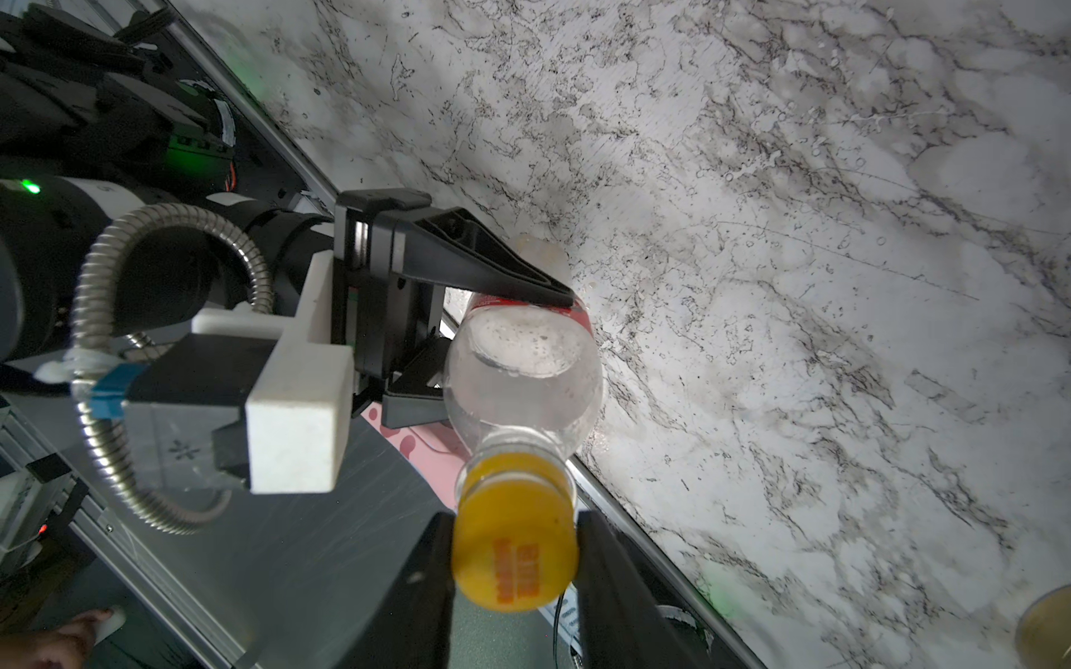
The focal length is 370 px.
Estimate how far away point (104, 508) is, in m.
0.471
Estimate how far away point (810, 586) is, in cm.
31.8
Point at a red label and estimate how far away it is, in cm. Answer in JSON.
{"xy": [481, 300], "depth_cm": 16.2}
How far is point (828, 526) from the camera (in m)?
0.305
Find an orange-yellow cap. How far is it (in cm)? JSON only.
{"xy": [515, 533], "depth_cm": 7.8}
